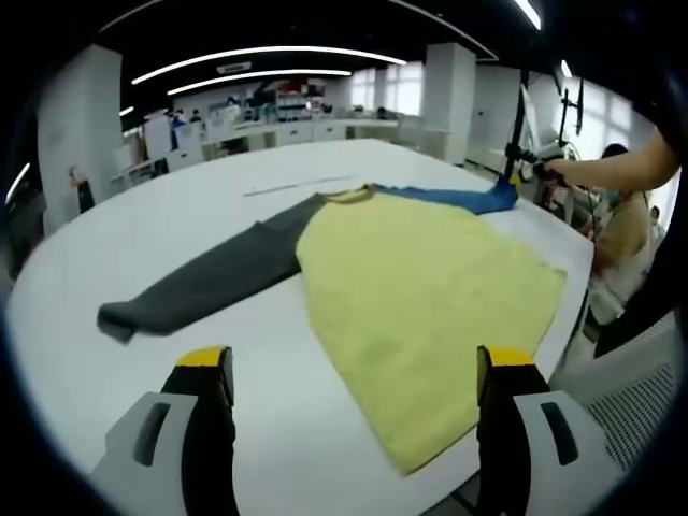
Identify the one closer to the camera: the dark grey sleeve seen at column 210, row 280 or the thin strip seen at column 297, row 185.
dark grey sleeve
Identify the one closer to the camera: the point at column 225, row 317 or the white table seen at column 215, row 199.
point at column 225, row 317
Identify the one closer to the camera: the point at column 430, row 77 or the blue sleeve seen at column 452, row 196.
blue sleeve seen at column 452, row 196
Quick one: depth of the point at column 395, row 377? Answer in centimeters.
16
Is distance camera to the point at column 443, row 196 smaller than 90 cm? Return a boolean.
true
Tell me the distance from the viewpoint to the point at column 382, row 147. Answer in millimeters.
959
